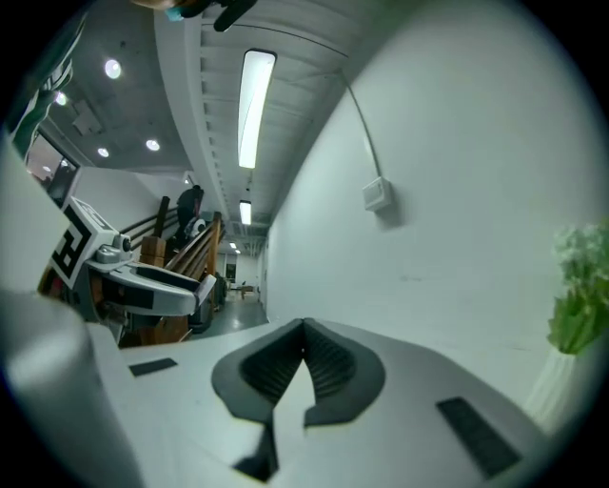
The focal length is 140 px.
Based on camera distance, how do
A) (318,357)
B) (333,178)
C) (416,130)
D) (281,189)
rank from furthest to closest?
1. (281,189)
2. (333,178)
3. (416,130)
4. (318,357)

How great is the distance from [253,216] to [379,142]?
11.933ft

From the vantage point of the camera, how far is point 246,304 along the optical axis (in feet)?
12.938

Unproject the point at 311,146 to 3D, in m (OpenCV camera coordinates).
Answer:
(0.045, -0.908, 1.142)

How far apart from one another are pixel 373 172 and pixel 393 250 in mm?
292

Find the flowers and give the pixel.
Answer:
(579,286)

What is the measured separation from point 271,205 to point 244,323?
2595 mm

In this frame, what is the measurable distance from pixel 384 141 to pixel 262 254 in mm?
4064

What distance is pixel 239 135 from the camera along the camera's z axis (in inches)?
40.17

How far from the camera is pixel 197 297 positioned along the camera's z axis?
0.421 feet

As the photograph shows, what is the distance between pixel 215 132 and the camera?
1240mm

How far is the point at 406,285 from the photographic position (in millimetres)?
336

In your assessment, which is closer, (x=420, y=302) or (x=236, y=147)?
(x=420, y=302)

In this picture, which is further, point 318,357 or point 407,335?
point 407,335

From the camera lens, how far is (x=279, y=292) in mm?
1911

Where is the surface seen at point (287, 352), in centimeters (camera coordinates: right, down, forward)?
(-1.3, 7.4, 8.7)

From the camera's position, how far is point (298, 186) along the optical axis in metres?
1.431

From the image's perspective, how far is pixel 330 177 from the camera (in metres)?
0.789
